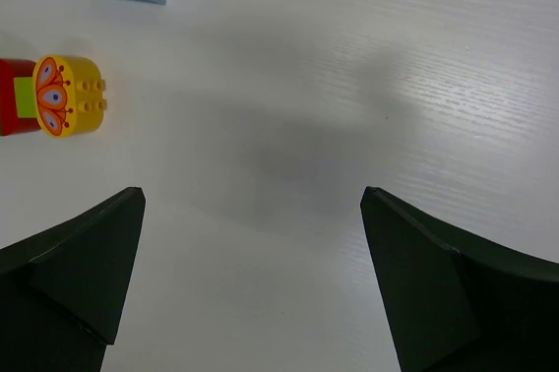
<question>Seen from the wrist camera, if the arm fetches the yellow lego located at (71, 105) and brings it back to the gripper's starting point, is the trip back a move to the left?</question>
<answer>no</answer>
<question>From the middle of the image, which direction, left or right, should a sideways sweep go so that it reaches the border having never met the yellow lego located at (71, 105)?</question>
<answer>right</answer>
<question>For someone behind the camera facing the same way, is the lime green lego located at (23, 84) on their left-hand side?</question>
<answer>yes</answer>
